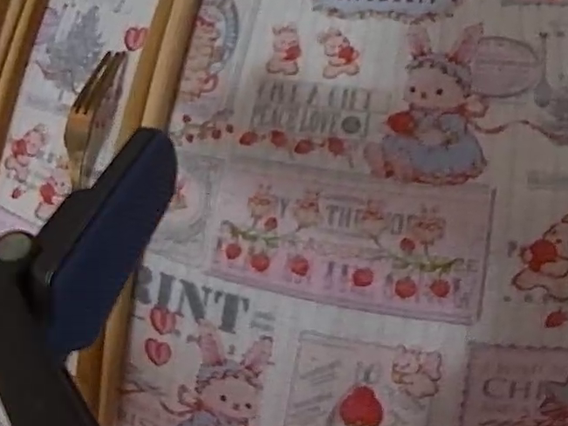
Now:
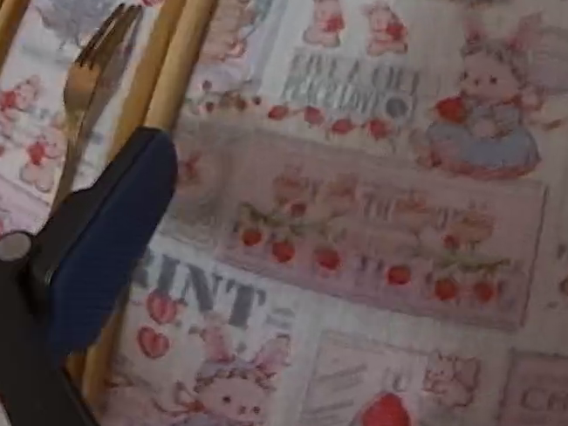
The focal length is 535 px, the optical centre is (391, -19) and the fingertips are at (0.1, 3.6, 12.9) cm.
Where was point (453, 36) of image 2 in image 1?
[400, 53]
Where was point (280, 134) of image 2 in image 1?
[251, 158]
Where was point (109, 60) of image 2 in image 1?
[101, 103]
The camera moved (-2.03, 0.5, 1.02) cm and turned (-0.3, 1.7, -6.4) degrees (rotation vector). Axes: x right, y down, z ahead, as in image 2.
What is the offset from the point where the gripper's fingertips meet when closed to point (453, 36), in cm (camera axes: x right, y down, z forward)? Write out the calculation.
Same point in image 1: (400, 53)
Lens distortion: small
With the camera's turn undone = (400, 53) rotated by (0.3, -1.7, 6.4) degrees = (376, 50)
Shift in x = 376 − 453 = -77 px
Pixels from centre = 376 − 391 = -15 px
Depth = (focal length × move right − pixels from centre × move ahead) / shift = (535 × (-2.03) − (-15) × 1.02) / (-77) = (-1086.05 − (-15.3)) / (-77) = -1070.75 / (-77) = 13.9 cm
Right of the camera = (x − centre x) × depth / focal length = (453 − 391) × 13.9 / 535 = 1.6 cm
Down from the camera = (y − centre y) × depth / focal length = (36 − (-19)) × 13.9 / 535 = 1.4 cm
From the fingertips = (right, down, depth) − fingertips = (1.6, 1.4, 13.9) − (0.1, 3.6, 12.9) = (1.5, -2.2, 1.0) cm
Between the fingers? no
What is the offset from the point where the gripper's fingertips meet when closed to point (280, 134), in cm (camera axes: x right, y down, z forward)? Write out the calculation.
Same point in image 1: (251, 158)
Lens distortion: too large to triangulate
Depth ≈ 12.7 cm
Right of the camera ≈ -2.7 cm
Down from the camera ≈ 3.8 cm
From the fingertips = (right, down, depth) − fingertips = (-2.7, 3.8, 12.7) − (0.1, 3.6, 12.9) = (-2.8, 0.2, -0.2) cm
Between the fingers? maybe
